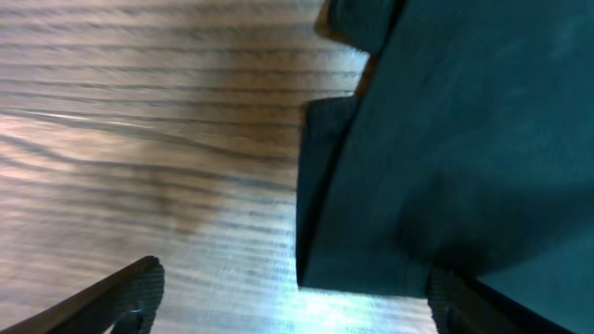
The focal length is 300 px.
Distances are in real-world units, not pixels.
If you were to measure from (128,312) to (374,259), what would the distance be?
0.254 feet

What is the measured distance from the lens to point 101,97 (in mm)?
94

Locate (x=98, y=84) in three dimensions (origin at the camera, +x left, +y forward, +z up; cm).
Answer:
(6.2, 9.3, 2.6)

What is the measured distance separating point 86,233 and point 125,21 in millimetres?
76

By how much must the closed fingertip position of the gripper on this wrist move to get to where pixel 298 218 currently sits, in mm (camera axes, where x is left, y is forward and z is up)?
(-1, 10, 16)

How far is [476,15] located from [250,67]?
6.5 cm

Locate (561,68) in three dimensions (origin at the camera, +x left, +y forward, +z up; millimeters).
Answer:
(-75, 85, 28)

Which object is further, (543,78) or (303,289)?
(303,289)

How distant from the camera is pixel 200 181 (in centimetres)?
10.2

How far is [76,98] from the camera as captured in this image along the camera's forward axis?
0.309ft

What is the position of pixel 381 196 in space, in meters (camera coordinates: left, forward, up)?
(-0.028, 0.100, -0.009)

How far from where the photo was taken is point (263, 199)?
0.339ft

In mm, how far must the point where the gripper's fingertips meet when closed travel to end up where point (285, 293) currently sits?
26

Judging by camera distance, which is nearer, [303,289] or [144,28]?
[144,28]

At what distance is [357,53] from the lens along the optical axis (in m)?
0.087

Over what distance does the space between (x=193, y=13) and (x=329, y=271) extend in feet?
0.312

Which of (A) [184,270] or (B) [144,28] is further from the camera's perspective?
(A) [184,270]

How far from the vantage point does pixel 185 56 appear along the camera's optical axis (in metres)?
0.089

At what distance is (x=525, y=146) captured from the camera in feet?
0.300

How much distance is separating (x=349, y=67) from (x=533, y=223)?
0.078m

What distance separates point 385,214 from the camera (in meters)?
0.101

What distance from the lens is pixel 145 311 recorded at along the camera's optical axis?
0.281 feet

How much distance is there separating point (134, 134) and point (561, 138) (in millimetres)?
133

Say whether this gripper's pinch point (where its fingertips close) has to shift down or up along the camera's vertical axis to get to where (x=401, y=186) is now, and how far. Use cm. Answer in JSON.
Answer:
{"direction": "up", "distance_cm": 2.8}

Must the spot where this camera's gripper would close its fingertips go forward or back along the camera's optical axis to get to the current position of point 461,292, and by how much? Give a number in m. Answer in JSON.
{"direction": "back", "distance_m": 0.018}
